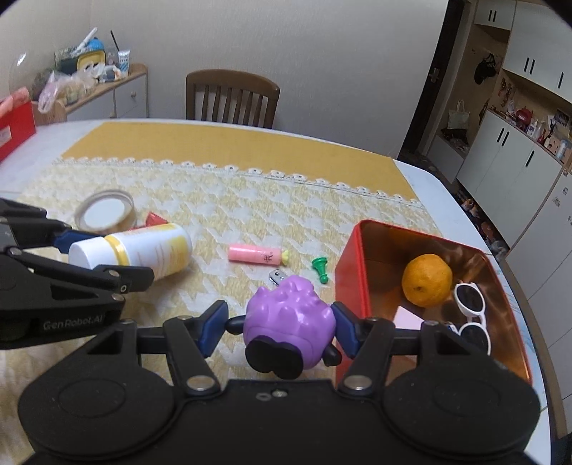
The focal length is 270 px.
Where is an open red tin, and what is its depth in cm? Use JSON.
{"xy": [348, 279], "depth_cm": 22.5}
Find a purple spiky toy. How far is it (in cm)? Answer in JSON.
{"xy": [289, 314], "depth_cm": 11.3}
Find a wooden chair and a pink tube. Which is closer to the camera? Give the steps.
Wooden chair: pixel (232, 96), depth: about 102.2 cm
Pink tube: pixel (256, 255), depth: about 26.0 cm
Depths: 26.0 < 102.2
Answer: pink tube
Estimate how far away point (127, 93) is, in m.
0.813
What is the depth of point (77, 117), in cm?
54.8
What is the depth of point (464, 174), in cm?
205.5
